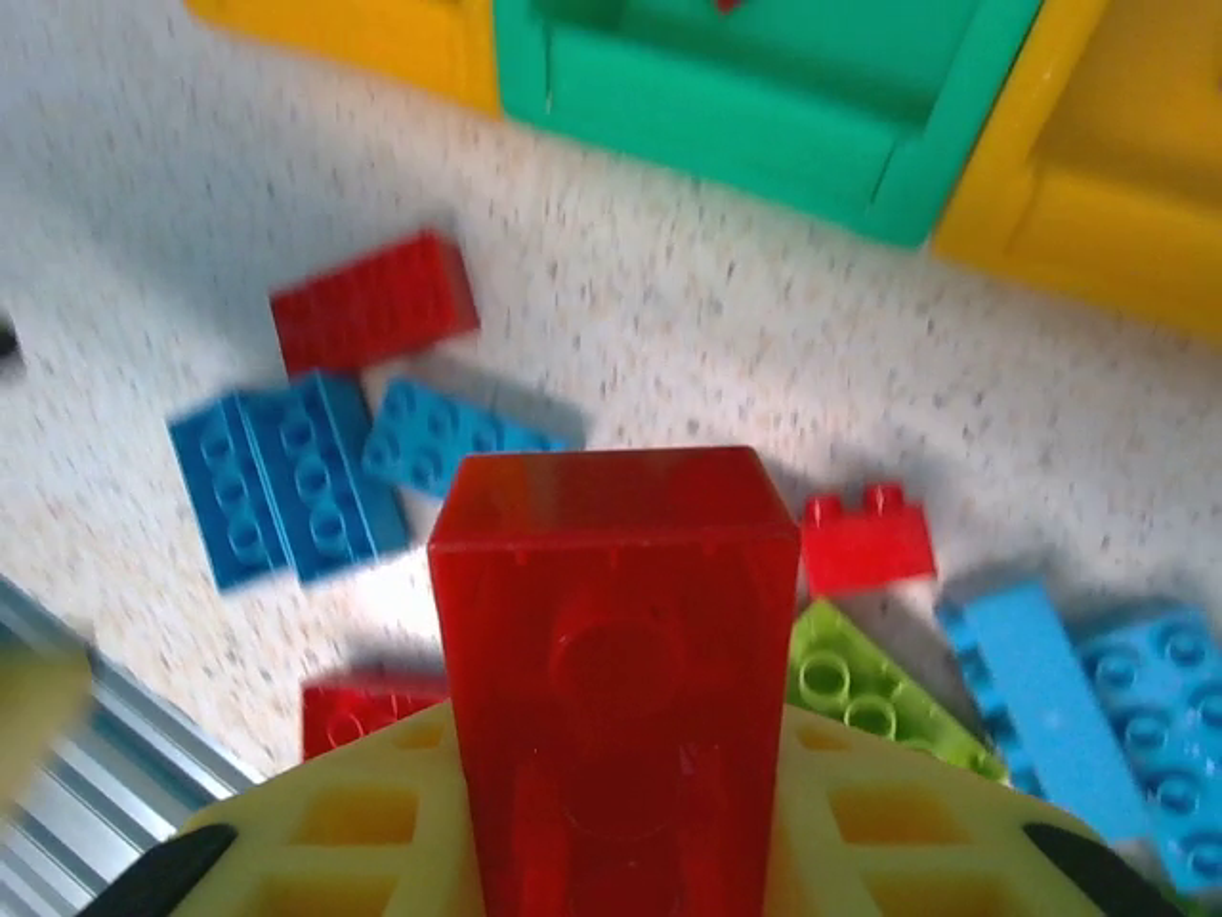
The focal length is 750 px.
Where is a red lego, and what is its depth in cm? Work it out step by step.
Pixel: (613, 587)
Opposite edges: (451, 682), (783, 682)
Size in the image = 783 − 451 = 332 px
Actual size ≈ 2.8 cm
Distance from the camera = focal length × actual size / size in the image = 750 × 2.8 / 332 = 6.3 cm
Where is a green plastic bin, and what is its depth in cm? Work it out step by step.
Pixel: (739, 113)
Opposite edges: (527, 123), (982, 123)
Size in the image = 982 − 527 = 455 px
Actual size ≈ 11.5 cm
Distance from the camera = focal length × actual size / size in the image = 750 × 11.5 / 455 = 19.0 cm
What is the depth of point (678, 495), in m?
0.07
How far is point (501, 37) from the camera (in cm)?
19.1
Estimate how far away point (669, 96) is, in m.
0.19
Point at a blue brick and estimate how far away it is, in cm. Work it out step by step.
Pixel: (1024, 677)
Opposite edges: (996, 743), (1095, 697)
Size in the image = √((1095 − 996)² + (743 − 697)²) = 109 px
Actual size ≈ 2.5 cm
Distance from the camera = focal length × actual size / size in the image = 750 × 2.5 / 109 = 17.2 cm
